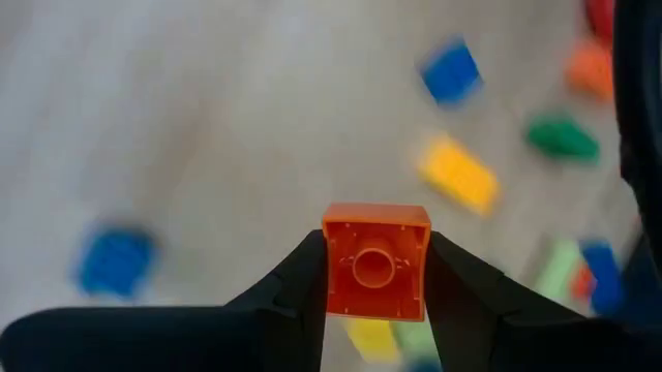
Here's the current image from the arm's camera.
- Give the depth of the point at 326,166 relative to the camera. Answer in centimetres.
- 23.4cm.
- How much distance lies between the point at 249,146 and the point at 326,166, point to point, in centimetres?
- 5.4cm.
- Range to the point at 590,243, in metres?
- 0.360m.
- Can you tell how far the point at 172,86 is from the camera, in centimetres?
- 19.1cm.
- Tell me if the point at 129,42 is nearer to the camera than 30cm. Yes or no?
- Yes.
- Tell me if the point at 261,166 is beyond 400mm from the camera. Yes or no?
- No.
